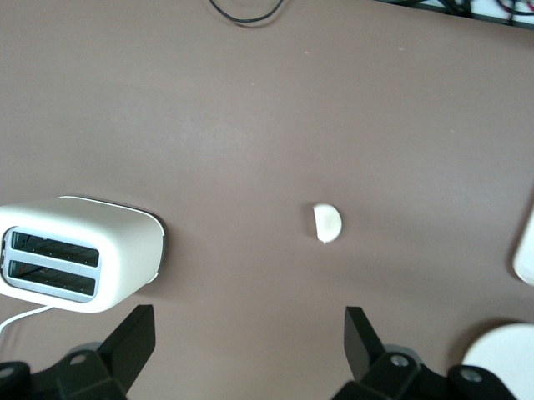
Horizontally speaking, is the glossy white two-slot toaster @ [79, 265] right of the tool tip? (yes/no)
no
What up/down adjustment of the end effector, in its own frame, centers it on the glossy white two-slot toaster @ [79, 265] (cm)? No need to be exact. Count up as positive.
-5
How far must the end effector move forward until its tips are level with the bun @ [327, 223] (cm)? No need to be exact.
38
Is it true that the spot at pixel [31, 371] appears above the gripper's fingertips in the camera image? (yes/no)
no
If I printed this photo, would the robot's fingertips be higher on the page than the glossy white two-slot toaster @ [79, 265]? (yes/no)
no
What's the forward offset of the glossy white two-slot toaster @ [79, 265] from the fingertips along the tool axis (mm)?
283
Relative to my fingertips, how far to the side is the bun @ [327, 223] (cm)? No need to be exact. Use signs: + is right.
11
